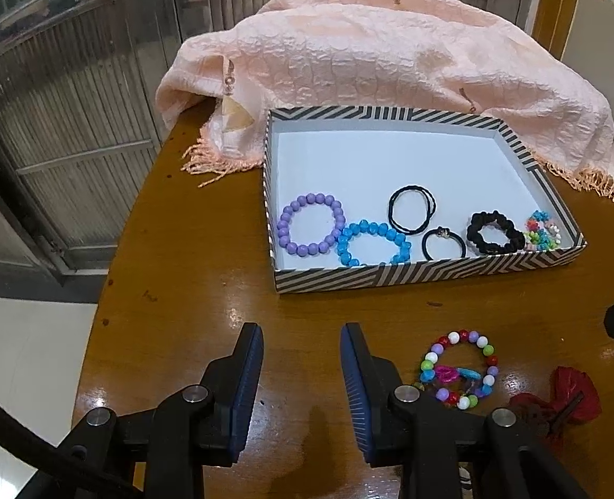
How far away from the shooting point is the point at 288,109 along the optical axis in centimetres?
36.2

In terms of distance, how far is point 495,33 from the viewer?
15.65 inches

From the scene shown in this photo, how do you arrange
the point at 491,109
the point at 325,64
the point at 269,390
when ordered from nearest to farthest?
the point at 269,390
the point at 325,64
the point at 491,109

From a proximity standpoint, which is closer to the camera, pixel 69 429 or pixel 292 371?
pixel 292 371

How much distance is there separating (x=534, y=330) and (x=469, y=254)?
0.10 m

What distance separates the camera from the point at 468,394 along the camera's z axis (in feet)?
0.66

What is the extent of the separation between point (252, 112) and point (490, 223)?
0.30 metres

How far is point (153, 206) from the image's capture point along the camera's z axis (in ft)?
1.08

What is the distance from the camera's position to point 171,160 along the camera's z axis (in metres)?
0.38

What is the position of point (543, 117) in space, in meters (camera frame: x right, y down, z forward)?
(0.352, -0.195, 0.360)

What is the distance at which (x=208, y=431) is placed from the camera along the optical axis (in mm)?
68

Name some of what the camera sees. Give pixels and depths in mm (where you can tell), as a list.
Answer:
- multicoloured bead bracelet (459,369)
- round brown wooden counter (208,264): 283 mm

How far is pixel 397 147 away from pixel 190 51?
0.948ft

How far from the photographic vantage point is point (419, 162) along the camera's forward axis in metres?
0.36

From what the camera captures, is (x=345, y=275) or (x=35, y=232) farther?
(x=35, y=232)

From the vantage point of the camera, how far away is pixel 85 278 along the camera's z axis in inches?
47.70

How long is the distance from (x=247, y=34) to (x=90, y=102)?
0.61 m

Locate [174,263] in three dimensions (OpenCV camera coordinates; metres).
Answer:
(-0.123, 0.013, 0.284)
